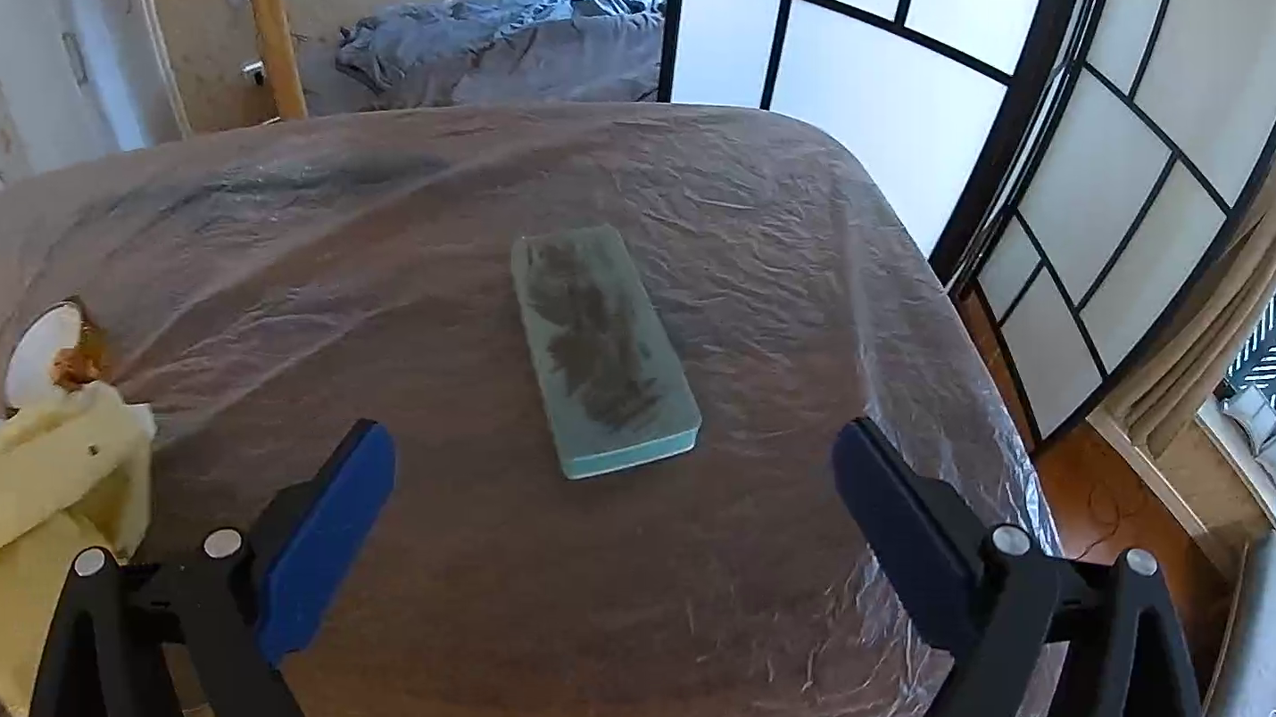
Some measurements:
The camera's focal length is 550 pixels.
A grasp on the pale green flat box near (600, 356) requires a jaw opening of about 1.6 inches.
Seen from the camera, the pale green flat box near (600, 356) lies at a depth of 6.3 inches.
